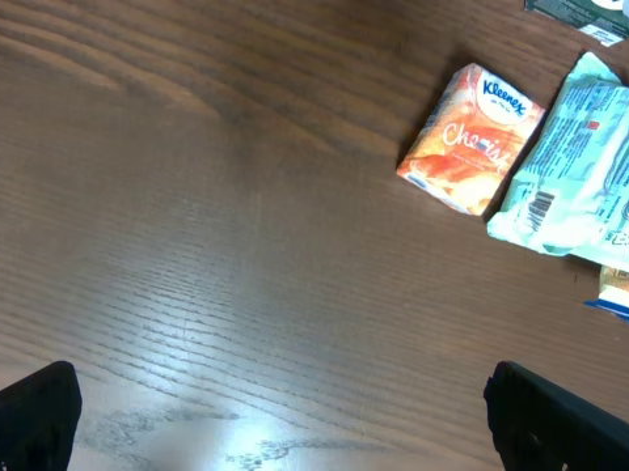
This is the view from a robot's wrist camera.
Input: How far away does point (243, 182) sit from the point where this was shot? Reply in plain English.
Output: It's roughly 10.3 inches from the lens.
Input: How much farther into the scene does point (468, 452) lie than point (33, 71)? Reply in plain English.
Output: Roughly 2.7 inches.
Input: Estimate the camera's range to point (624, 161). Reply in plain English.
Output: Roughly 10.0 inches from the viewpoint.
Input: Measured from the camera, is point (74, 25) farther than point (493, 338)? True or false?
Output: False
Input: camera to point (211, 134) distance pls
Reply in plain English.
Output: I'd say 10.1 inches.
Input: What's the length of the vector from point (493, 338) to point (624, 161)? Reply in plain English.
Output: It's about 5.2 inches.
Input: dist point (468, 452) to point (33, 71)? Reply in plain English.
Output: They're about 14.8 inches apart.
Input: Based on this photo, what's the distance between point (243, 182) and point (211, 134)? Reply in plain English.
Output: Roughly 1.4 inches.
